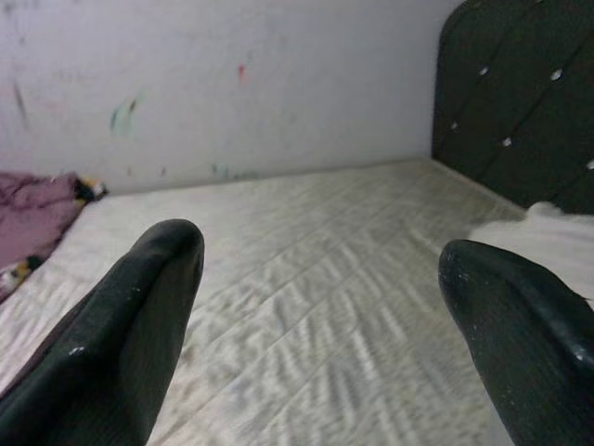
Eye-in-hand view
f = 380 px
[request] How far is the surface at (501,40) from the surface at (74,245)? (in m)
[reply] Around 1.263 m, point to point.
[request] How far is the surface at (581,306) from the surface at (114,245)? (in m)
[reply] Around 1.079 m, point to point.
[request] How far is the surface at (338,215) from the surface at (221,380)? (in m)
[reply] Around 0.600 m, point to point.
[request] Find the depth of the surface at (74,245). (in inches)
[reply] I'd say 39.9 in.
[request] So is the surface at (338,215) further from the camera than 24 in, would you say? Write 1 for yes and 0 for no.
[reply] 1
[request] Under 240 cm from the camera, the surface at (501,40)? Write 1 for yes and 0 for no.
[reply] 1
